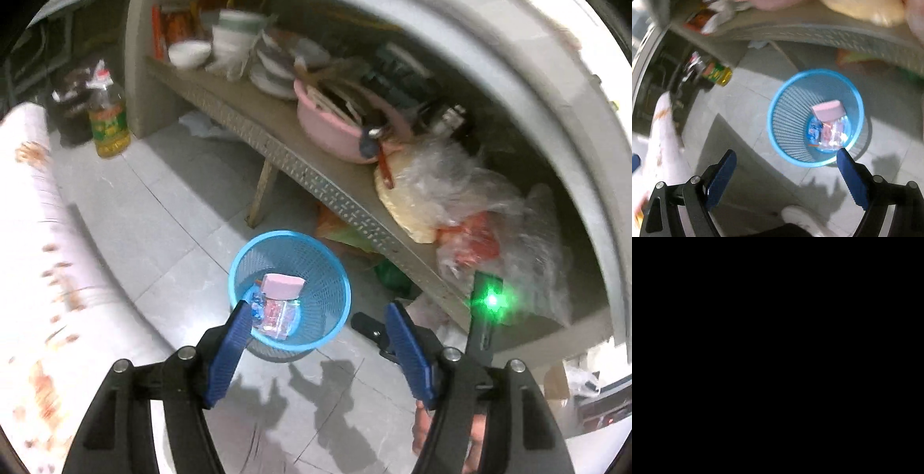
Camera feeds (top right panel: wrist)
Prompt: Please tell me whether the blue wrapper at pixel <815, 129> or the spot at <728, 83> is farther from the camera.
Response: That would be the spot at <728, 83>.

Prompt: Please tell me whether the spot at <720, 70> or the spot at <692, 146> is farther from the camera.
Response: That would be the spot at <692, 146>.

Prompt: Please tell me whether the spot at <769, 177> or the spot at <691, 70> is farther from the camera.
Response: That would be the spot at <691, 70>.

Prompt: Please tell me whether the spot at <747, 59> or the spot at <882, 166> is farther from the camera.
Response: That would be the spot at <747, 59>.

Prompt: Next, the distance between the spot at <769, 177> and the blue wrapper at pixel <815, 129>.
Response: Roughly 302 mm in a straight line.

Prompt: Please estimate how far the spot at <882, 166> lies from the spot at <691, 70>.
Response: Estimated: 1310 mm.

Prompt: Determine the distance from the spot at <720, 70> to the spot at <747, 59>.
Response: Close to 220 mm.

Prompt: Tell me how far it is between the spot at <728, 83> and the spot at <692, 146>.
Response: Around 677 mm, point to point.

